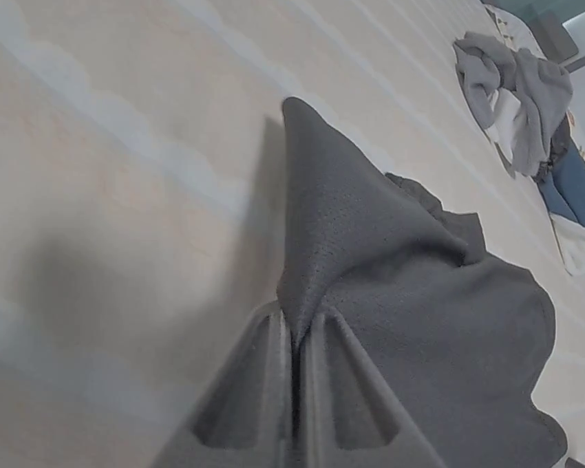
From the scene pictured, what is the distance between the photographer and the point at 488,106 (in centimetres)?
42.8

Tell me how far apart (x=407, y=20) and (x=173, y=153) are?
343 mm

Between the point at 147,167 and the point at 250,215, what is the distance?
0.148ft

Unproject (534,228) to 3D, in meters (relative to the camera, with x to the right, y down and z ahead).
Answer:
(0.357, 0.011, 0.479)

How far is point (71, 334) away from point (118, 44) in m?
0.103

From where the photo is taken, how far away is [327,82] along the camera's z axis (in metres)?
0.201

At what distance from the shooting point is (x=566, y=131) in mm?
535

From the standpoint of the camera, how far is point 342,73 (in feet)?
0.707

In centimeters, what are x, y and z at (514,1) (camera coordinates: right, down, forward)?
(109.2, -103.9, 128.3)

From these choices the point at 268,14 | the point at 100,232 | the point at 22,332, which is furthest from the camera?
the point at 268,14

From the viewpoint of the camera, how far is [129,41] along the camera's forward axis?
118mm

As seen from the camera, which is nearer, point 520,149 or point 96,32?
point 96,32

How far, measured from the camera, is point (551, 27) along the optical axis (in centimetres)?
124.9

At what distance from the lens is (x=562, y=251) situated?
58.8 cm

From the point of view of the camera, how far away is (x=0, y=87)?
85mm

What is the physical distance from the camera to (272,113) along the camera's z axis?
0.165 metres

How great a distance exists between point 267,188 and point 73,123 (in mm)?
82

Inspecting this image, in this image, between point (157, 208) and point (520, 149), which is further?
point (520, 149)

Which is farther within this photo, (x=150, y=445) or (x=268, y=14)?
(x=268, y=14)

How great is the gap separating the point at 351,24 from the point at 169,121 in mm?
192

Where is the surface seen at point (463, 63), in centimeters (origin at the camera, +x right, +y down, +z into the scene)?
(23.9, -22.1, 42.0)

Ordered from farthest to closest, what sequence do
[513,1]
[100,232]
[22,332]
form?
[513,1] > [100,232] > [22,332]

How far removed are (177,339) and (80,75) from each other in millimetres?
95
